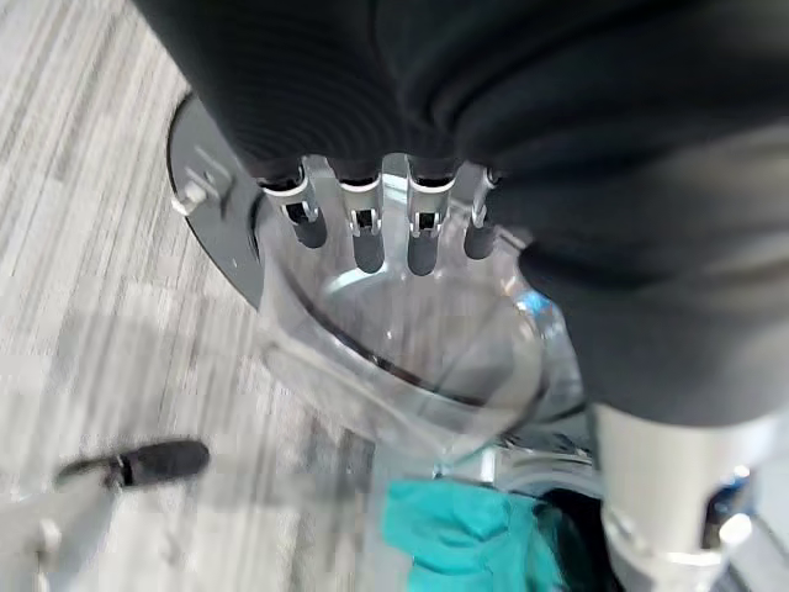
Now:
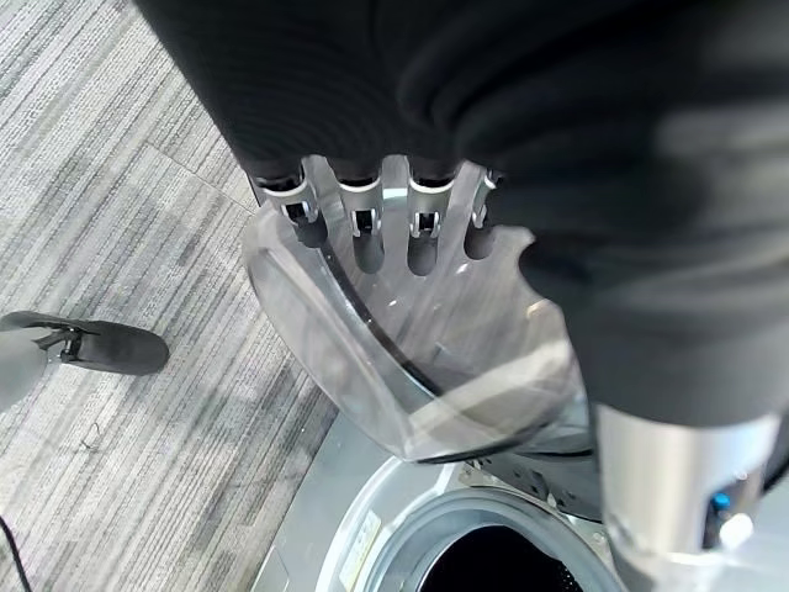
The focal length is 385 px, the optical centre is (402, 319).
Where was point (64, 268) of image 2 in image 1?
[94, 411]
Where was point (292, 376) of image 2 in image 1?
[323, 428]
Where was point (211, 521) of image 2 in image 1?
[297, 583]
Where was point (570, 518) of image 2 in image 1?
hidden
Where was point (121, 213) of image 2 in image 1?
[125, 346]
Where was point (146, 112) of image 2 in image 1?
[115, 255]
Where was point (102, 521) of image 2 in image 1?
out of view
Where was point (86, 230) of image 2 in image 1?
[102, 372]
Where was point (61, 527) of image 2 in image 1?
out of view
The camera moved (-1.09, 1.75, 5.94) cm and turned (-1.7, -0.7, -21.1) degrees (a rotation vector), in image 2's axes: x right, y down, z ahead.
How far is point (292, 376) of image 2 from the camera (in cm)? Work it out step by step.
Match in image 1: (323, 428)
Lens distortion: small
With the camera's turn undone = (323, 428) rotated by (1.7, 0.7, 21.1) degrees = (297, 381)
Parallax in x = 297 - 292 = 5 px, too small to triangulate
Depth ≈ 65.7 cm
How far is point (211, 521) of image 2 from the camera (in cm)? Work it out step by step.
Match in image 1: (297, 583)
Lens distortion: small
With the camera's turn undone = (297, 583) rotated by (1.7, 0.7, 21.1) degrees = (220, 513)
Parallax in x = 220 - 211 = 9 px, too small to triangulate
Depth ≈ 61.3 cm
